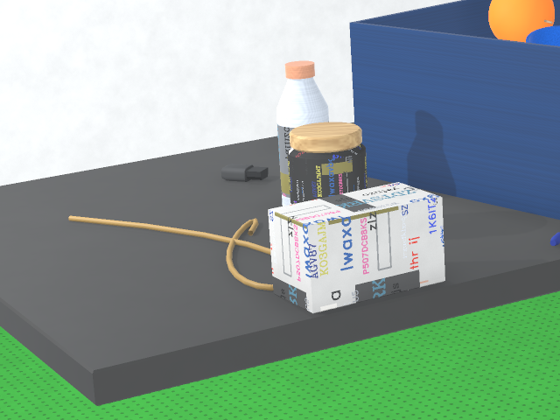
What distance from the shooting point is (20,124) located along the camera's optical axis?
4139 mm

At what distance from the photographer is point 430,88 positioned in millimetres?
1696

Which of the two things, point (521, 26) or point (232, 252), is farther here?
point (521, 26)

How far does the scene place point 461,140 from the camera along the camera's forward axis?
1.677 m

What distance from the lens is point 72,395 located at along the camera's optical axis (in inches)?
126.67

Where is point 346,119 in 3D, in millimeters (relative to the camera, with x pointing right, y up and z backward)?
(188, 255, -4607)

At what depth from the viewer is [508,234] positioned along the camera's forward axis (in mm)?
1558

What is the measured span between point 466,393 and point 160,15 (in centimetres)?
158.6

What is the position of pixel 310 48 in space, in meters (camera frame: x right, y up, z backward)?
(0.083, 0.444, -4.502)

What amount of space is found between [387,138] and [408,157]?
1.38 inches

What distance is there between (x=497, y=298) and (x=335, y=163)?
0.675 ft

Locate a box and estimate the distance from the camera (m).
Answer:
(356,246), 1.380 m

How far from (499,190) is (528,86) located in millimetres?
120

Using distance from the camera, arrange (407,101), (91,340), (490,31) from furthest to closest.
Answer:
(490,31)
(407,101)
(91,340)

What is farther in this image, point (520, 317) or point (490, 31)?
point (520, 317)

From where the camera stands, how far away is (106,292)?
146.3 centimetres

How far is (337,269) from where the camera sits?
1376 millimetres

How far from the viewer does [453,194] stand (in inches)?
67.06
